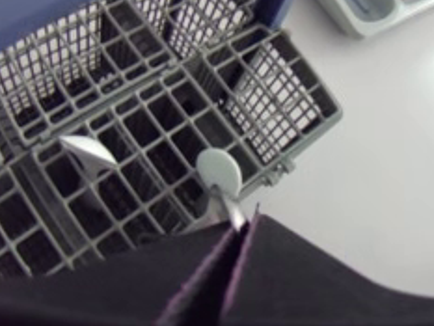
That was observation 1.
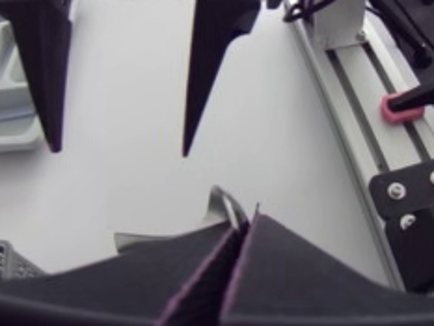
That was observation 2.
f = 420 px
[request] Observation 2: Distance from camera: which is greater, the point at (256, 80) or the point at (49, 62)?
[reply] point at (256, 80)
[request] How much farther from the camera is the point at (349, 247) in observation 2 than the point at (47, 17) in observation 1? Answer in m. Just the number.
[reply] 0.247
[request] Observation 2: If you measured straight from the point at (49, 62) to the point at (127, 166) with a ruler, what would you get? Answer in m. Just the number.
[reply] 0.243
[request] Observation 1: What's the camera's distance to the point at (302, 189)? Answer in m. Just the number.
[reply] 0.342
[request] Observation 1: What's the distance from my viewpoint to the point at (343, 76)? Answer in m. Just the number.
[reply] 0.393
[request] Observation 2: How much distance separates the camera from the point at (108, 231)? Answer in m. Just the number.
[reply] 0.397
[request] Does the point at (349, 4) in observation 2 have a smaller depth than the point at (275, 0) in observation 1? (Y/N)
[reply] N
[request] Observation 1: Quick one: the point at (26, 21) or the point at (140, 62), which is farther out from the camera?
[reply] point at (140, 62)
